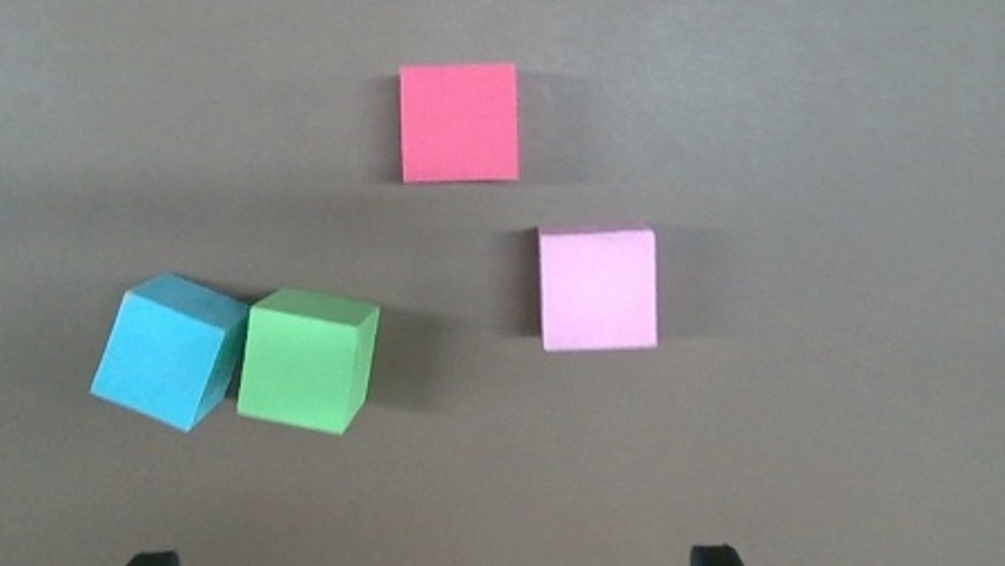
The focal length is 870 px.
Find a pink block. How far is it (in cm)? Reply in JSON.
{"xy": [457, 108], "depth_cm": 44.4}
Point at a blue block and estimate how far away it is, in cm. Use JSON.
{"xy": [174, 337], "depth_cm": 45.9}
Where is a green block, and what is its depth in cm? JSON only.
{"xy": [308, 348], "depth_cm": 45.6}
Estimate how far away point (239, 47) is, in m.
0.496
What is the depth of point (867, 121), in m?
0.492
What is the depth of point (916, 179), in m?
0.495
